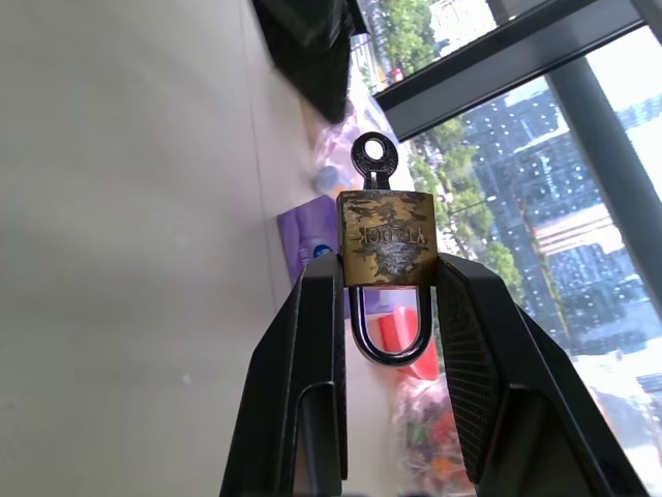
Range to pixel (321,334), in centimetres? Roughly is fine. Number only. 7
Not the pixel distance, the real one: how far is pixel (367,257) from the key located at (373,159), in centimetres? Roughly is fine. Number only. 4
Give me the depth of the brass padlock located at (384,237). In centimetres, please. Roughly is fine. Number only. 10
If I drew a straight line from pixel (321,334) to the brass padlock located at (384,237), how long would it be, in centimetres? Roughly is fine. Number only. 4
How far is the key located at (373,159) from me, looking through this camera, in centimetres? Roughly is fine. Number only. 12
So how far away from us is pixel (399,278) in this picture, in centimetres? Roughly is fine. Number only. 10
For my depth test, please say which of pixel (393,434) and pixel (367,257) is the farther object. pixel (393,434)
